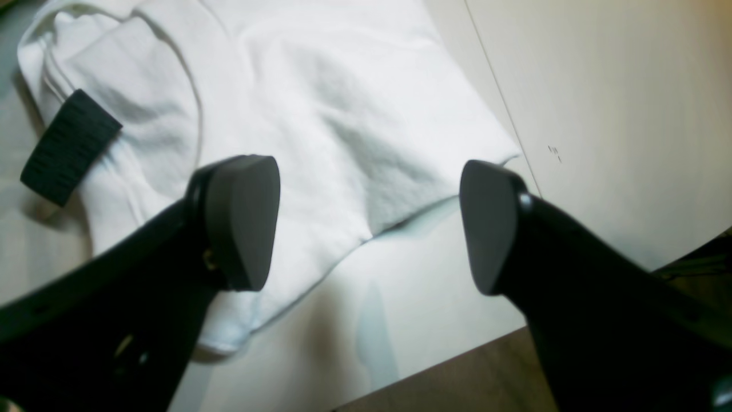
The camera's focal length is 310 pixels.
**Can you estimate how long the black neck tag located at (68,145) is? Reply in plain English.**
Measured end to end, the black neck tag located at (68,145) is approximately 4.5 cm.

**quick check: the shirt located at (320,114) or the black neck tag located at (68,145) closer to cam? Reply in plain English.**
Of the shirt located at (320,114) and the black neck tag located at (68,145), the shallower in depth is the black neck tag.

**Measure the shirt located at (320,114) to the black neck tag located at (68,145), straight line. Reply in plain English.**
In the real scene, the shirt located at (320,114) and the black neck tag located at (68,145) are separated by 11.7 cm, point to point.

